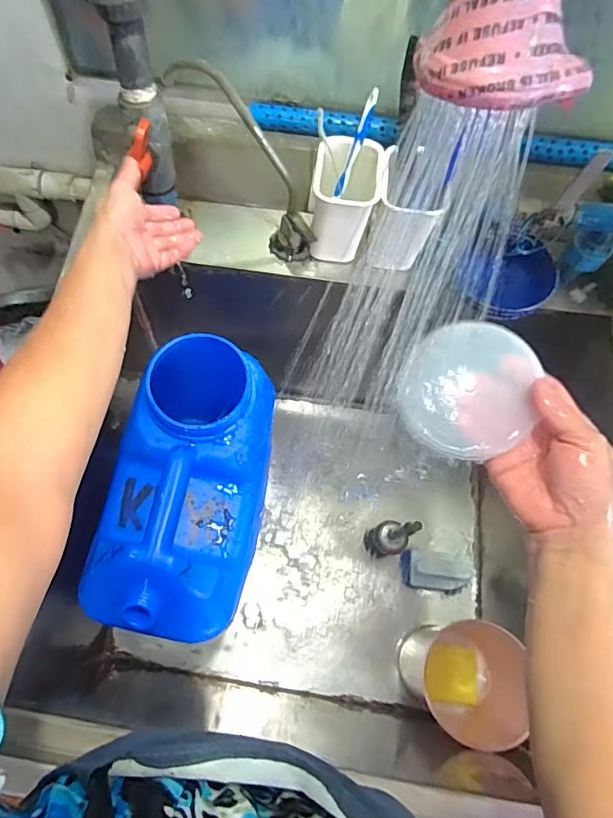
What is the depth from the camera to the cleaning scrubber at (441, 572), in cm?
84.6
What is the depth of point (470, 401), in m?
0.39
